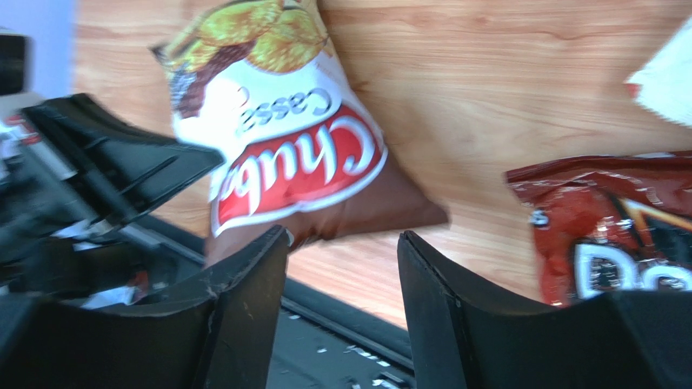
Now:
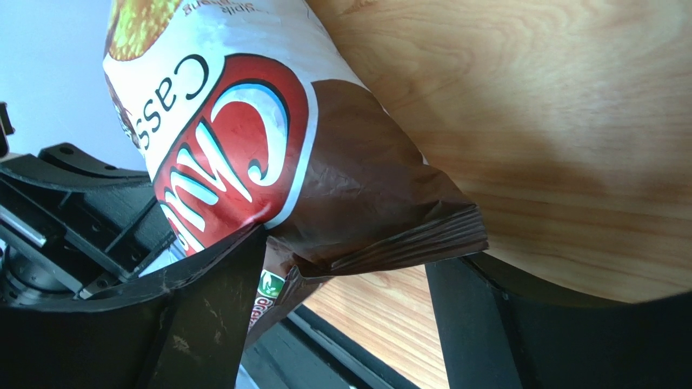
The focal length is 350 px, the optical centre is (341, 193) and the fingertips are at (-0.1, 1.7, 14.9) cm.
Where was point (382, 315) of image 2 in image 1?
[331, 262]
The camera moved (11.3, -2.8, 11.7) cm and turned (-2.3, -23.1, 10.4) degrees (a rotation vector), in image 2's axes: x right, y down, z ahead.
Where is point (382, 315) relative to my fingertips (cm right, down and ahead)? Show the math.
In image 1: (331, 262)
Lens distortion: small
With the camera's turn undone = (331, 262) rotated by (2.3, 23.1, -10.4) degrees = (490, 240)
Shift in x = 490 - 382 = 108 px
Pixels from centre = 490 - 341 = 149 px
Depth = (focal length * move right - pixels from centre * move ahead) / shift = (350 * 11.3 - 149 * 11.7) / 108 = (3955 - 1743.3) / 108 = 2211.7 / 108 = 20.5 cm
Right of the camera = (x - centre x) * depth / focal length = (382 - 341) * 20.5 / 350 = 2.4 cm
Down from the camera = (y - centre y) * depth / focal length = (315 - 193) * 20.5 / 350 = 7.1 cm
Offset = (right, down, depth) - fingertips = (2.4, 7.1, 20.5) - (-0.1, 1.7, 14.9) = (2.5, 5.4, 5.6) cm
Between the fingers? no
